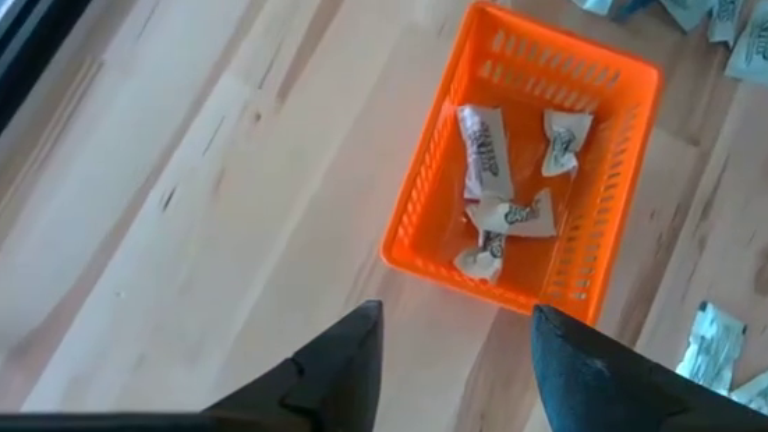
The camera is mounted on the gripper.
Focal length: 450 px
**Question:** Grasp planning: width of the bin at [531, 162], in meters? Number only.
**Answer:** 0.113

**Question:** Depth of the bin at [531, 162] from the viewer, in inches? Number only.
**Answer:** 11.4

